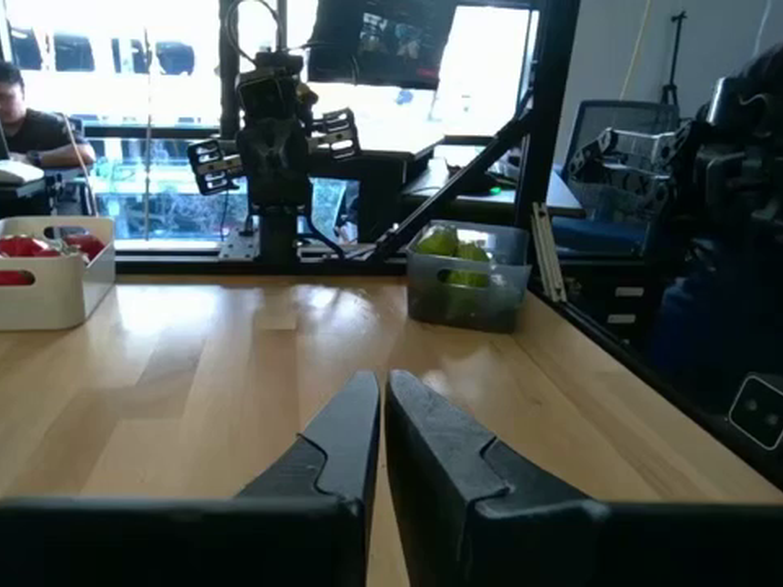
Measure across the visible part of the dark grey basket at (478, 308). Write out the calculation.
Physical span ~ 13.0 cm
Edges: (407, 269), (526, 282)
Span in the image = sqrt((526 - 407)**2 + (282 - 269)**2) = 120 px
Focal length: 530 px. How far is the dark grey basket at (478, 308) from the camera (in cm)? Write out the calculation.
Depth = focal length * physical span / span in the image = 530 * 13.0 / 120 = 57.4 cm
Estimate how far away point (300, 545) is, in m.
0.034
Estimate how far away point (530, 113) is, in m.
0.722
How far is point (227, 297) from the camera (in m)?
0.681
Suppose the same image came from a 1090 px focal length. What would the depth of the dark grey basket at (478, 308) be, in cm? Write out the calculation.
Depth = focal length * physical span / span in the image = 1090 * 13.0 / 120 = 118.1 cm
